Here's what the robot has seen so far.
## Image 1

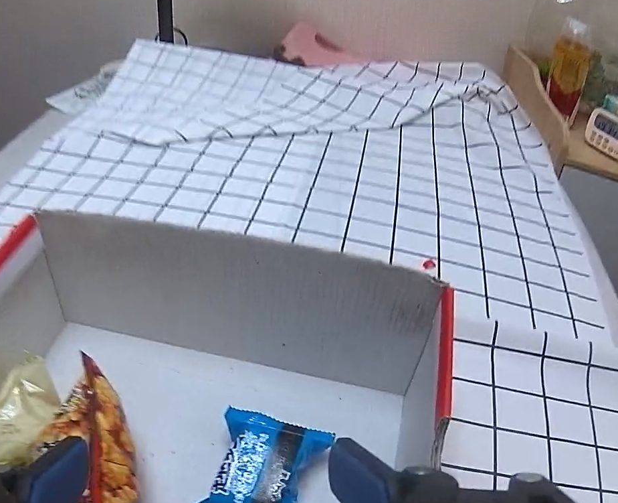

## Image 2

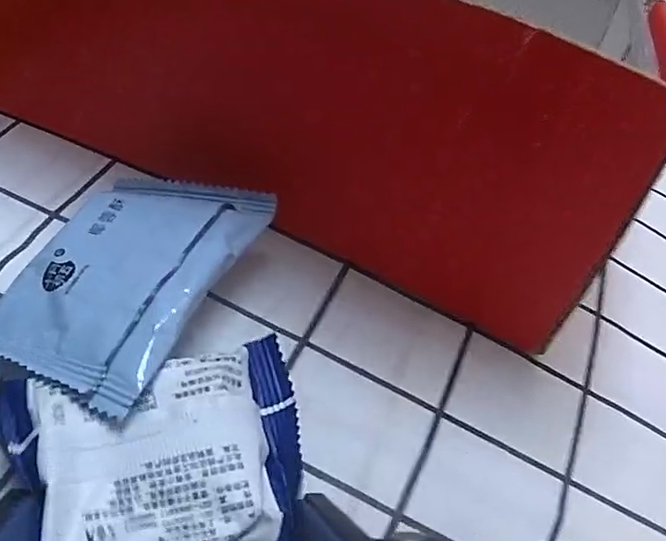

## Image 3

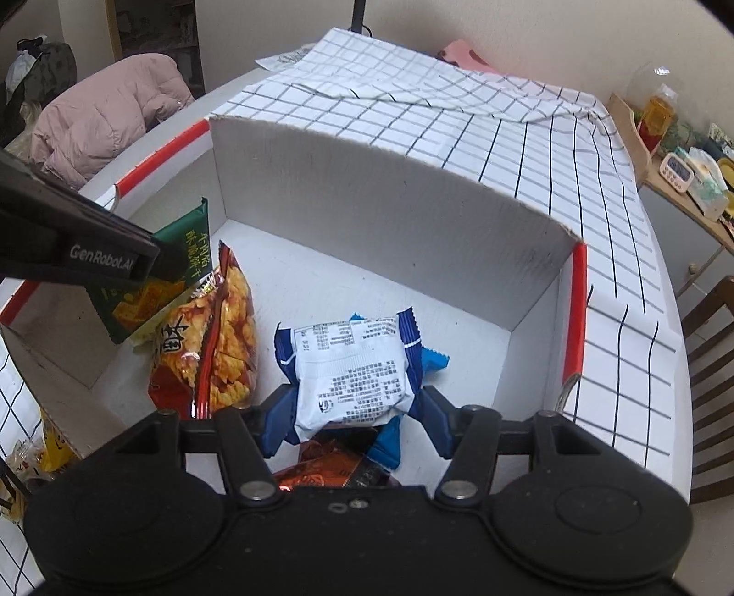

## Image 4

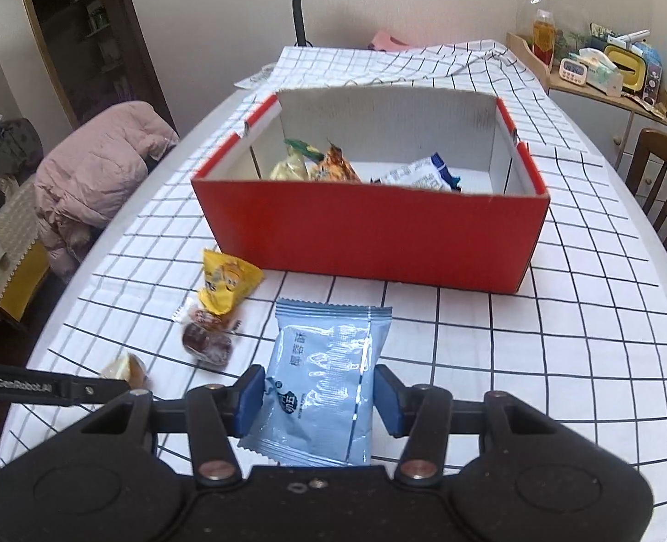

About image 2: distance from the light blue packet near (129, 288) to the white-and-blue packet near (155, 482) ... 6.0 cm.
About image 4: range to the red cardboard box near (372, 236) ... 26.2 cm.
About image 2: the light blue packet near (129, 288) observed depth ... 17.7 cm.
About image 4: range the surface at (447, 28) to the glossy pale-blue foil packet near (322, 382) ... 113.4 cm.
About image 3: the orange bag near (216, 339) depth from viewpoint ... 16.0 cm.
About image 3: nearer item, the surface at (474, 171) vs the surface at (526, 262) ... The surface at (526, 262).
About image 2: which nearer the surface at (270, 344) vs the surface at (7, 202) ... The surface at (270, 344).
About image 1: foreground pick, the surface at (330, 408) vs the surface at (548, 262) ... The surface at (330, 408).
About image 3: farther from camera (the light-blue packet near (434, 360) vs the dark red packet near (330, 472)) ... The light-blue packet.
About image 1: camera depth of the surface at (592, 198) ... 68.7 cm.
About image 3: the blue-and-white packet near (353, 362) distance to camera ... 14.8 cm.
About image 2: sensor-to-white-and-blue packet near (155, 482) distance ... 13.6 cm.
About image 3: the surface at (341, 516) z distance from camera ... 5.1 cm.
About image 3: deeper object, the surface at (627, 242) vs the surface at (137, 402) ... The surface at (627, 242).
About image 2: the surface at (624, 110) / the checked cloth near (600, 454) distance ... 11.2 cm.
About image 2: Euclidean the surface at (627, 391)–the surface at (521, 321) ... 5.4 cm.
